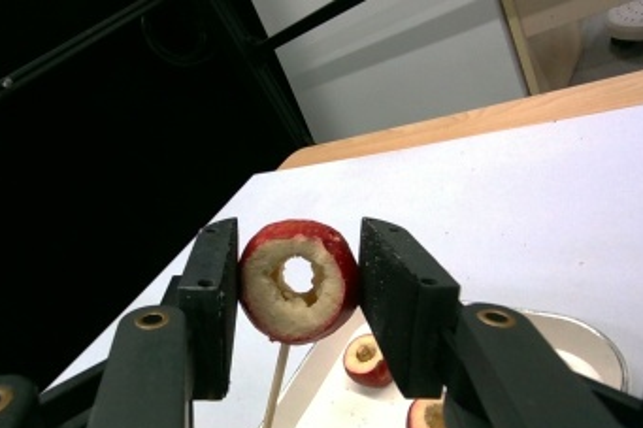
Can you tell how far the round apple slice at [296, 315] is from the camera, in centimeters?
~8.3 cm
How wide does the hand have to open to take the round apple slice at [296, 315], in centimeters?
~2.4 cm
